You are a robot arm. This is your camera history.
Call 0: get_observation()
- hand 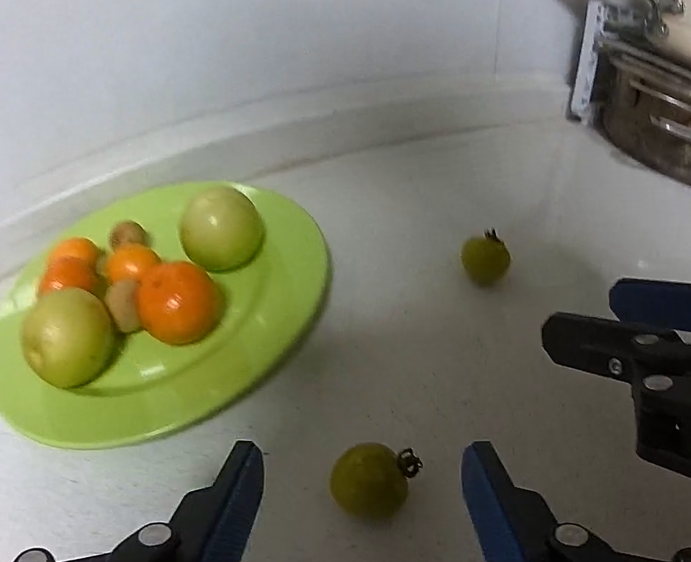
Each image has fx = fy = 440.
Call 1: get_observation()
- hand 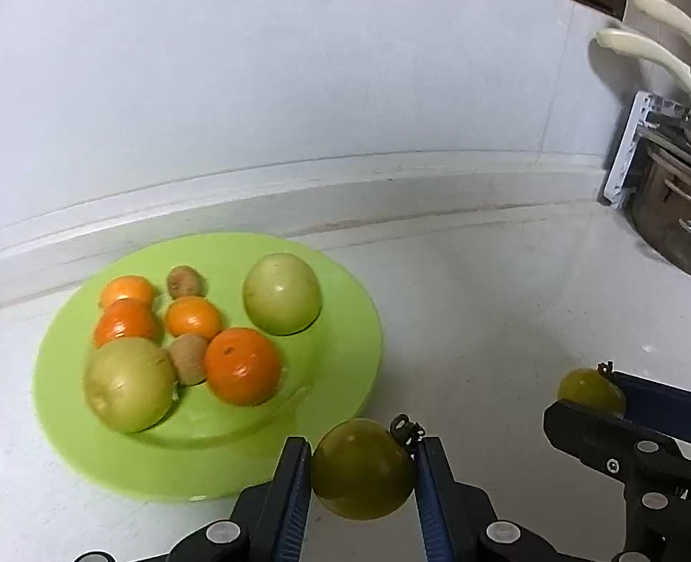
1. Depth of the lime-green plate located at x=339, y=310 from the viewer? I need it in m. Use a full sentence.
The depth at the lime-green plate located at x=339, y=310 is 0.28 m.
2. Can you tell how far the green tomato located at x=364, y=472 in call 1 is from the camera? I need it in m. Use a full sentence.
Seen from the camera, the green tomato located at x=364, y=472 in call 1 lies at a depth of 0.10 m.
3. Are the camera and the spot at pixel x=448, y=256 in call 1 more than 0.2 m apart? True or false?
true
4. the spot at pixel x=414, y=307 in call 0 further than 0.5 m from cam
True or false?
false
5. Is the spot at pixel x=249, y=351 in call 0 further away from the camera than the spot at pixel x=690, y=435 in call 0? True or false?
true
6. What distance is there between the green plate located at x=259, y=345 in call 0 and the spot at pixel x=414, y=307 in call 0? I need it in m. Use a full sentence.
In the real scene, the green plate located at x=259, y=345 in call 0 and the spot at pixel x=414, y=307 in call 0 are separated by 0.09 m, point to point.
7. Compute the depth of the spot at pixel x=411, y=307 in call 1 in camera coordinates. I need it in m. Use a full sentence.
The spot at pixel x=411, y=307 in call 1 has a depth from the camera of 0.31 m.
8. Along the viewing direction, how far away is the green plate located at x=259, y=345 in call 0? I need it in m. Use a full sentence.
From where the picture was taken, the green plate located at x=259, y=345 in call 0 is about 0.20 m away.
